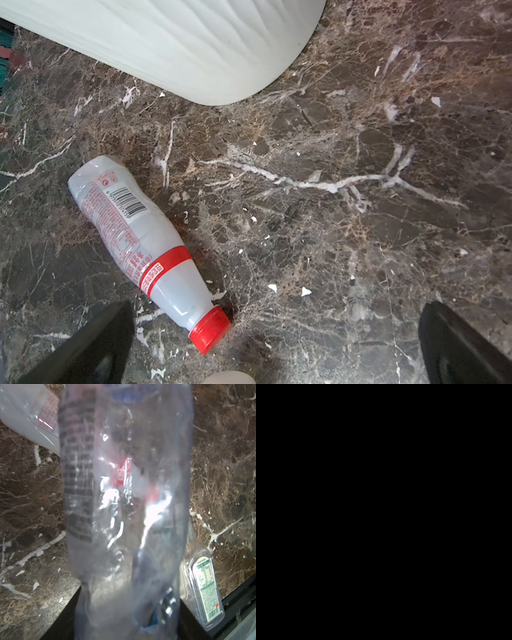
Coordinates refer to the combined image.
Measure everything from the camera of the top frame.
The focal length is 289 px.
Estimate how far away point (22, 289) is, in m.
0.40
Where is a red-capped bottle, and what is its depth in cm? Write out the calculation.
Location: (142, 238)
Endpoints: (83, 165), (219, 341)
Apparent size = √((219 − 83)² + (341 − 165)²) = 222 px
Actual size ≈ 20.0 cm
Distance = focal length × actual size / apparent size = 289 × 20.0 / 222 = 26.0 cm
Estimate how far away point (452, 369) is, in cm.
7.9
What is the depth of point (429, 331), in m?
0.09
